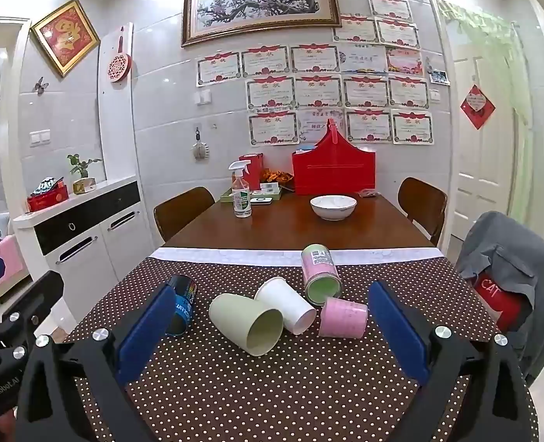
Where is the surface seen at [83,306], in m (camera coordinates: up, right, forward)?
(-0.478, -1.039, 0.960)

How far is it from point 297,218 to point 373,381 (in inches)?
26.55

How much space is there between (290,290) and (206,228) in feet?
1.78

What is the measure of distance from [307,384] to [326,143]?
3.367 feet

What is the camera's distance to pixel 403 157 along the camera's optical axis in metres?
1.24

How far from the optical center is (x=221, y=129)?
1.34 m

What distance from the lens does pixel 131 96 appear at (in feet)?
4.31

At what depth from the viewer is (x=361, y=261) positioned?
1.827 feet

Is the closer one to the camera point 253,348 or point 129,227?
point 253,348

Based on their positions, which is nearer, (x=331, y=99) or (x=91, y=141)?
(x=331, y=99)

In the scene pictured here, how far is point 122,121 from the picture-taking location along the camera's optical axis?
1.37 m

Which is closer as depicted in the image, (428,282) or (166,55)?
(428,282)

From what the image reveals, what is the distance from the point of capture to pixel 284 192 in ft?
4.14

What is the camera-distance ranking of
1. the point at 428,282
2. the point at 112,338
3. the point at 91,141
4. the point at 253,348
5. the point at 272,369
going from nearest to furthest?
the point at 112,338 < the point at 272,369 < the point at 253,348 < the point at 428,282 < the point at 91,141

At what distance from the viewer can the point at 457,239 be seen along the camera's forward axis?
202.2 cm

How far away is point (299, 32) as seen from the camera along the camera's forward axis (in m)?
1.06

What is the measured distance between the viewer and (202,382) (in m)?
0.28

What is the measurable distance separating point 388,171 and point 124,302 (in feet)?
4.60

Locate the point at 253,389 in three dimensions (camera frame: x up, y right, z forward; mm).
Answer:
(-231, -26, 269)

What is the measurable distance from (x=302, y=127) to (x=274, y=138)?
173mm

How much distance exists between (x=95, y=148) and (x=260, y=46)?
1393 mm

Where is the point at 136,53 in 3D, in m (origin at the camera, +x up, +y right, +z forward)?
(1.199, -0.978, 1.199)

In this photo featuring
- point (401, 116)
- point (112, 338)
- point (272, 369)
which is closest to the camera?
point (112, 338)
